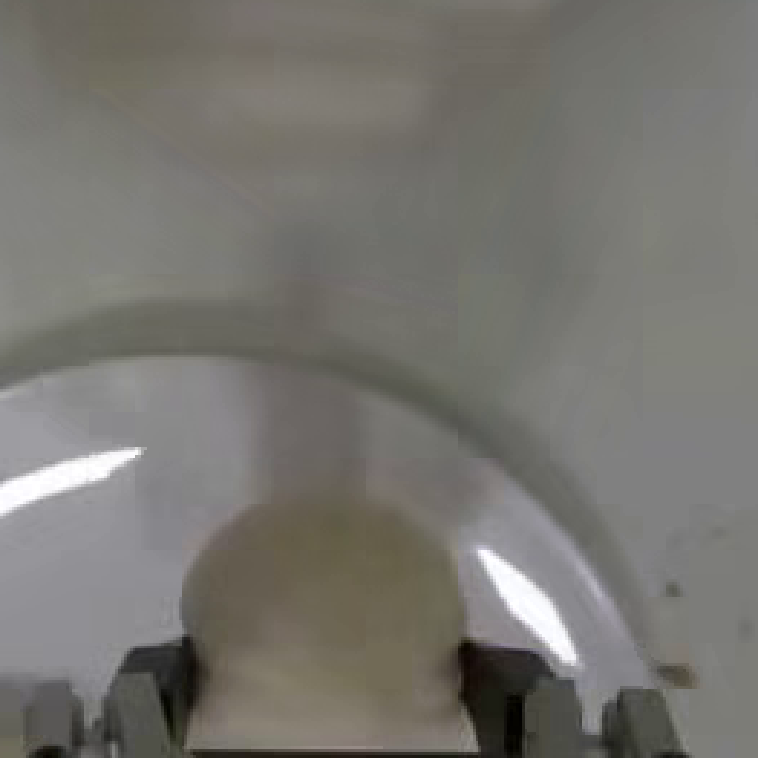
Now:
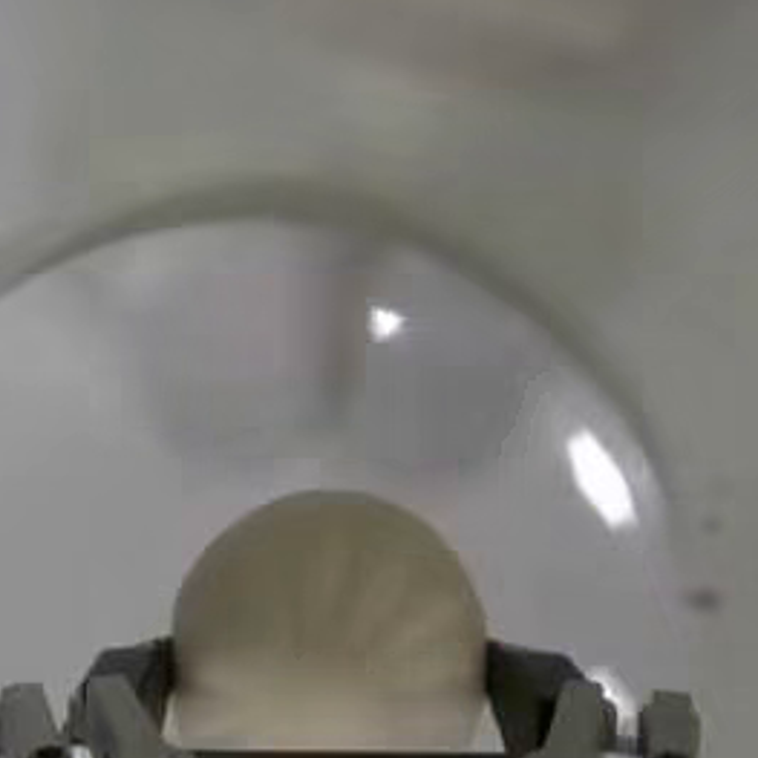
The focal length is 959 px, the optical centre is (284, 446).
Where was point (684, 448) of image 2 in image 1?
[621, 516]
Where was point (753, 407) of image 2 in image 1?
[689, 459]
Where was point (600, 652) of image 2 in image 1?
out of view
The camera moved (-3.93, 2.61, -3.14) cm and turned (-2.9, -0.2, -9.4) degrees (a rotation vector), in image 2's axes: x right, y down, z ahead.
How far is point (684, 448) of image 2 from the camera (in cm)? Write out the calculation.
Same point in image 1: (621, 516)
Lens distortion: small
With the camera's turn undone = (621, 516) rotated by (2.9, 0.2, 9.4) degrees = (611, 522)
Parallax in y = 522 − 448 = 74 px
Pixels from centre = 522 − 446 = 76 px
Depth = (focal length × move down − pixels from centre × move ahead) ÷ parallax = (959 × 2.61 − 76 × (-3.14)) ÷ 74 = (2502.99 − (-238.64)) ÷ 74 = 2741.63 ÷ 74 = 37.0 cm
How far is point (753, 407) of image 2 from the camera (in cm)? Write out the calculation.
Same point in image 1: (689, 459)
Lens distortion: small
With the camera's turn undone = (689, 459) rotated by (2.9, 0.2, 9.4) degrees = (689, 477)
Parallax in y = 477 − 407 = 70 px
Pixels from centre = 477 − 446 = 31 px
Depth = (focal length × move down − pixels from centre × move ahead) ÷ parallax = (959 × 2.61 − 31 × (-3.14)) ÷ 70 = (2502.99 − (-97.34)) ÷ 70 = 2600.33 ÷ 70 = 37.1 cm
